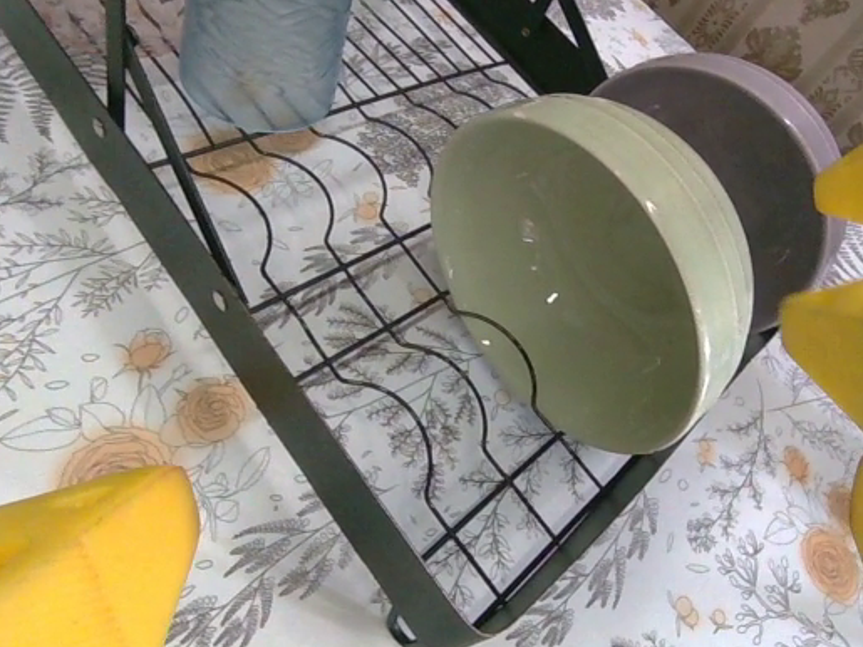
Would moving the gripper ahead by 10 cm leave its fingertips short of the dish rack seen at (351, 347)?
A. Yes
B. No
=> A
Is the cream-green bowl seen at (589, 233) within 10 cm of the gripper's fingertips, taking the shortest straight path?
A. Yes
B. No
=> B
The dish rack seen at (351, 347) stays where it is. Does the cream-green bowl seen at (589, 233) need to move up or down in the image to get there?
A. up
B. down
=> B
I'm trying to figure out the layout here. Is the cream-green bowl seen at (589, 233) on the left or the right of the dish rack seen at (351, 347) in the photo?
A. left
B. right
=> B
